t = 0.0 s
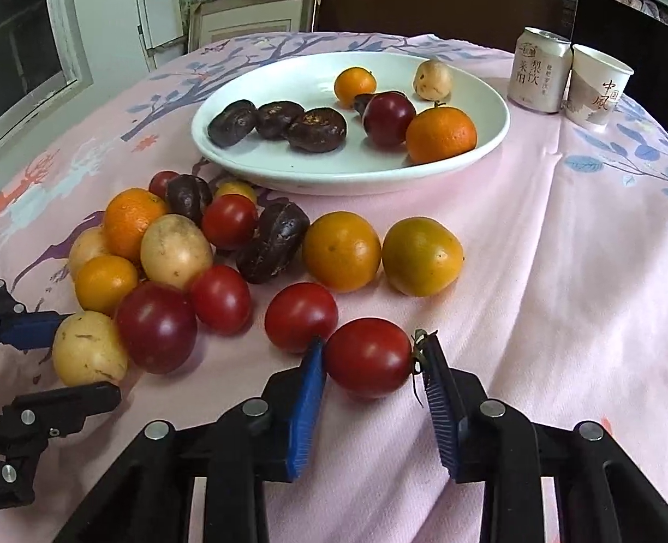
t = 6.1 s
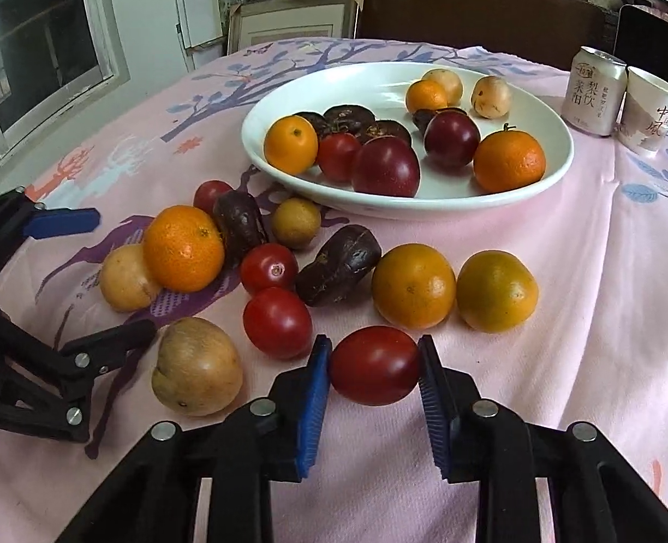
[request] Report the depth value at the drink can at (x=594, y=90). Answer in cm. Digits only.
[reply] 22.1
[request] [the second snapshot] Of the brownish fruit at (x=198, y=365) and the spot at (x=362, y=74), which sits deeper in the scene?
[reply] spot at (x=362, y=74)
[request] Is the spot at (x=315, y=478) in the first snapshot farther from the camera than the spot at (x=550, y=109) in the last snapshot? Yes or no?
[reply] no
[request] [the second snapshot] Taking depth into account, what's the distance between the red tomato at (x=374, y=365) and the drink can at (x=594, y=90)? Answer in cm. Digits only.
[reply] 33.9
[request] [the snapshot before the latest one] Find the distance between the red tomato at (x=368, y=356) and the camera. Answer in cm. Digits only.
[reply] 11.1
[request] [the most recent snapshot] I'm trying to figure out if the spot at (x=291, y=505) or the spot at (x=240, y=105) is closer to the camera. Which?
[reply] spot at (x=291, y=505)
